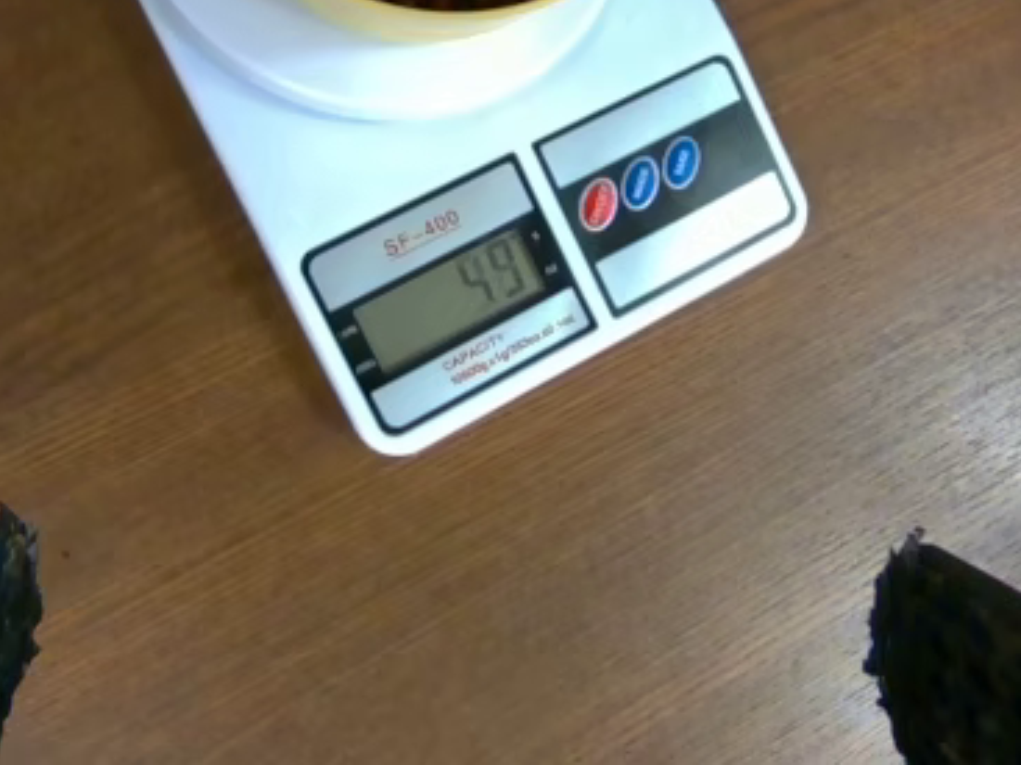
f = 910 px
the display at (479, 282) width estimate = 1.9 centimetres
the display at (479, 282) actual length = 5.2 centimetres
